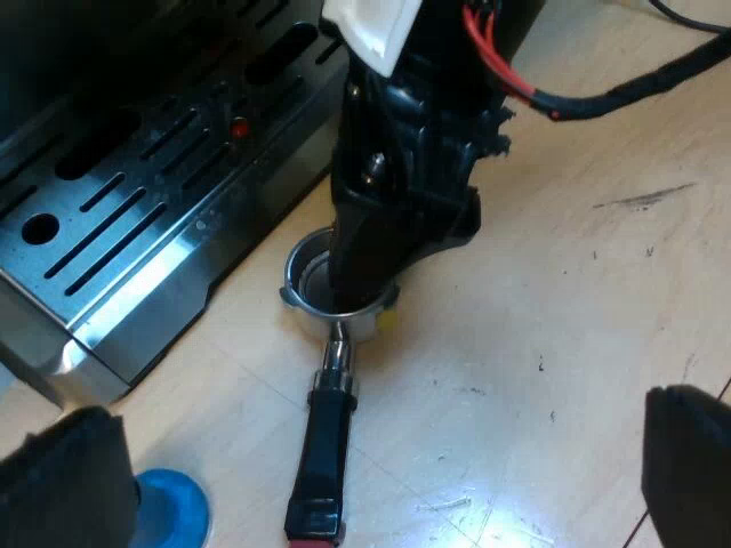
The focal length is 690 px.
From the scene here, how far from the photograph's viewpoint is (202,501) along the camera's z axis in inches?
13.31

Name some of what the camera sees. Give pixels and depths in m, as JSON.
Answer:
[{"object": "blue tamper", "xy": [171, 508], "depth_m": 0.322}]

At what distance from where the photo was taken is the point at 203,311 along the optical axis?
39.4cm

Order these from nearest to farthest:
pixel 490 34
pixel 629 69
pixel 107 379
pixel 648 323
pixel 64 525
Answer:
pixel 64 525 < pixel 490 34 < pixel 107 379 < pixel 648 323 < pixel 629 69

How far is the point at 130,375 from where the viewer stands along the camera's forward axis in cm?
35.6

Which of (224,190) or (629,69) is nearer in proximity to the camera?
(224,190)

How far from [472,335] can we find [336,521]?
126mm

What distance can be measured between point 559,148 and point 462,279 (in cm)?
11.3

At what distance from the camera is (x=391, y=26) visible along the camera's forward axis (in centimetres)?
22.0

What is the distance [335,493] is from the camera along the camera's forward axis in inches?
12.64

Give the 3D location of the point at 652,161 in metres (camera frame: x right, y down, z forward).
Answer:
(0.172, -0.081, 0.432)

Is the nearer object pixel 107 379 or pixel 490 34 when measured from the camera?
pixel 490 34

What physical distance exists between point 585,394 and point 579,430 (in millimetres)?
20

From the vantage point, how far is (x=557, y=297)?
391mm

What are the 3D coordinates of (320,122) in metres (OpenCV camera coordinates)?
(-0.031, -0.095, 0.390)

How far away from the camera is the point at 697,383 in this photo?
36.7cm

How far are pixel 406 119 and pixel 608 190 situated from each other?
0.774 feet

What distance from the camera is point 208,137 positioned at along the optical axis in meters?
0.383
